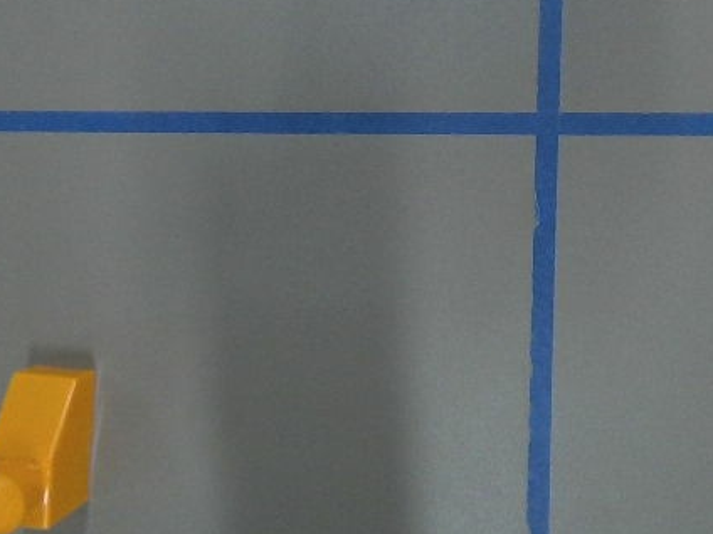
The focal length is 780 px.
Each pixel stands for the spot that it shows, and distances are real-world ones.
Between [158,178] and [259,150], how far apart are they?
50 mm

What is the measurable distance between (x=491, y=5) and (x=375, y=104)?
68 millimetres

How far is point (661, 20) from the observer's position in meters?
0.330

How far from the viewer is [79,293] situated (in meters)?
0.375

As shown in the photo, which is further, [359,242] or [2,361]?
[2,361]

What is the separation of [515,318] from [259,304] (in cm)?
11.7

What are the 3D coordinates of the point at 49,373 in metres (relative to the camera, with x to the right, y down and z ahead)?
(-0.140, 0.049, 0.364)

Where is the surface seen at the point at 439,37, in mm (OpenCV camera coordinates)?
(37, -103, 343)

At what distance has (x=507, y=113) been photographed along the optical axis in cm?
34.2

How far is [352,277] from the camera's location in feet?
1.171

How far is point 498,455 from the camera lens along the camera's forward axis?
0.354m

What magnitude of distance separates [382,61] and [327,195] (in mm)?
66

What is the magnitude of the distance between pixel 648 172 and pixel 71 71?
0.883 feet

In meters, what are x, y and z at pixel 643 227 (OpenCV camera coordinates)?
(0.126, -0.017, 0.338)

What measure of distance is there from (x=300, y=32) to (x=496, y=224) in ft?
0.411

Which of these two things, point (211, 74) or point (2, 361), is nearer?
point (211, 74)

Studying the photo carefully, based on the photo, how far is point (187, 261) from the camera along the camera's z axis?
36.7cm

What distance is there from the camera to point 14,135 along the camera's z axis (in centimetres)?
37.4

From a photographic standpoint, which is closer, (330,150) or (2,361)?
(330,150)

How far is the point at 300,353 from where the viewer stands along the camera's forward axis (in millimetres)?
363

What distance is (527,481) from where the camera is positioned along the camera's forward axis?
0.353 metres
